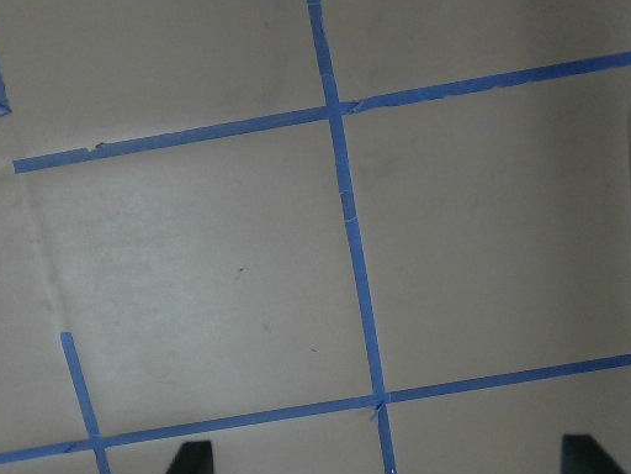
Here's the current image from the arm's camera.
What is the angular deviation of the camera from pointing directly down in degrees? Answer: 12
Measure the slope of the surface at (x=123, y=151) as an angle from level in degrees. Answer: 0
